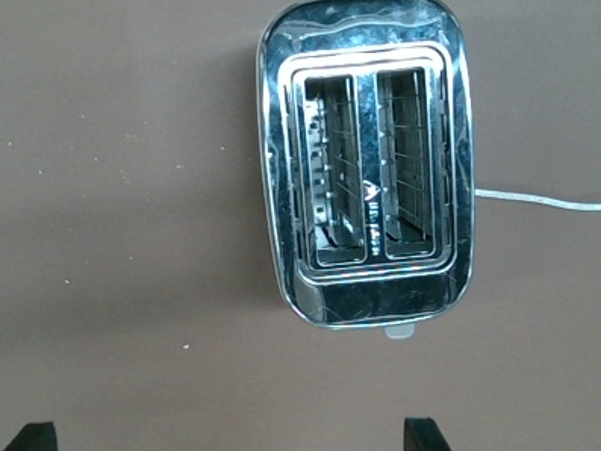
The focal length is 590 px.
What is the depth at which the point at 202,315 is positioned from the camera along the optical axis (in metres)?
0.630

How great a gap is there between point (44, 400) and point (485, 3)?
627 mm

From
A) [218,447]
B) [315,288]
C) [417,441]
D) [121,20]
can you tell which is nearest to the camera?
[417,441]

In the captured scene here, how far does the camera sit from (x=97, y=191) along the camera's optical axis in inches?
23.46

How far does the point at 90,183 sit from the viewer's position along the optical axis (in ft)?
1.948

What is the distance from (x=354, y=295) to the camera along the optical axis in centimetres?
44.9

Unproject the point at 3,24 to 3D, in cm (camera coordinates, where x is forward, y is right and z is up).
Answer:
(56.0, -29.4, 19.9)

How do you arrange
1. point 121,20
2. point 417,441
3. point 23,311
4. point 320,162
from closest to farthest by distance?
point 417,441 < point 320,162 < point 121,20 < point 23,311

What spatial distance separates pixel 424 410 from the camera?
66.9 centimetres

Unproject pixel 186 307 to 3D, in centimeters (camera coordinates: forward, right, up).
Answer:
(62.7, -12.3, -8.9)

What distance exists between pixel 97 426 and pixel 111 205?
251mm

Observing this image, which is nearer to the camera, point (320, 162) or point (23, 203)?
point (320, 162)

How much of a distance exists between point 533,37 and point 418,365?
366mm

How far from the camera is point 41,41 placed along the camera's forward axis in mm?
566

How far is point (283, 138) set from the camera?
423mm

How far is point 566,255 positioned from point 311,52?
39.6 cm

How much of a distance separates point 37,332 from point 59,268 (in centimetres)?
7.6

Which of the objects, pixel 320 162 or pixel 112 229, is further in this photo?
pixel 112 229

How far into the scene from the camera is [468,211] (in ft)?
1.478

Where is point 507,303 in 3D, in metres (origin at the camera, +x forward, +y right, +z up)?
(0.652, 0.226, -0.085)

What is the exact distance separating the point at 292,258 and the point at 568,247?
35.6 cm

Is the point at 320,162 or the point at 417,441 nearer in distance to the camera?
the point at 417,441

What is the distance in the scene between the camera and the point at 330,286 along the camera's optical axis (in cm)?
44.6
